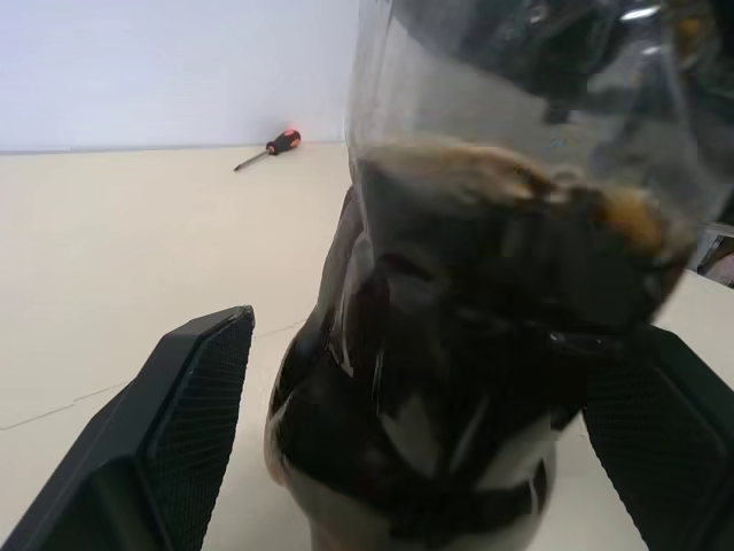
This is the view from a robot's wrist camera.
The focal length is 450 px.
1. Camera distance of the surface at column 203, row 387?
About 73 mm.
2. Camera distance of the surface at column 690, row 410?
About 65 mm.
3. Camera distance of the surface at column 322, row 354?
About 90 mm.
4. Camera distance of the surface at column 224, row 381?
About 82 mm.
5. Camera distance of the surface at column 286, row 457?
About 87 mm.
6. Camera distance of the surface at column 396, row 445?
About 76 mm.
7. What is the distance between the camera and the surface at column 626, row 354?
75 mm, roughly.
